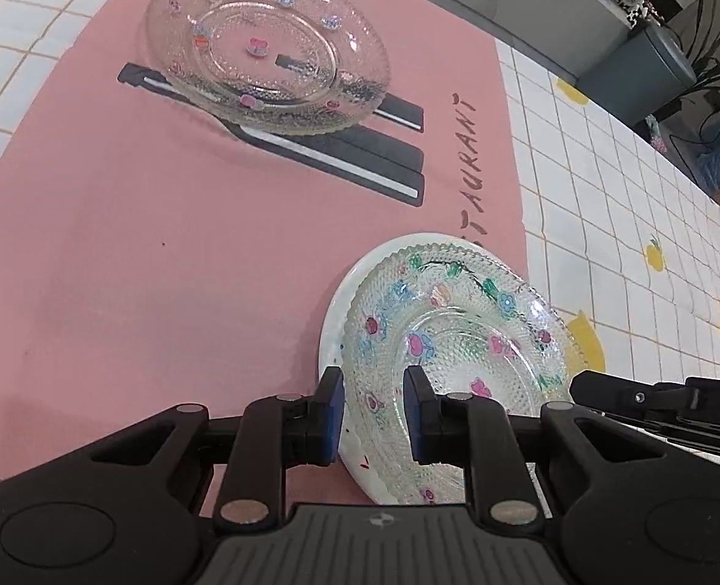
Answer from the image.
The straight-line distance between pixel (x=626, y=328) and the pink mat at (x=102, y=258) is 0.35 metres.
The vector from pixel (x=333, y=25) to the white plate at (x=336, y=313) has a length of 0.20 metres.
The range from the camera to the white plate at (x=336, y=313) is 0.19 metres.
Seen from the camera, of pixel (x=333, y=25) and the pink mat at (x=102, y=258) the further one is pixel (x=333, y=25).
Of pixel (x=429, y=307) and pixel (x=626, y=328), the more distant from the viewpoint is pixel (x=626, y=328).
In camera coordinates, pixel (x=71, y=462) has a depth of 0.07 metres.
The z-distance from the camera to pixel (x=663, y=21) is 1.24 metres.
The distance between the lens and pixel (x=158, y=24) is 0.21 metres.
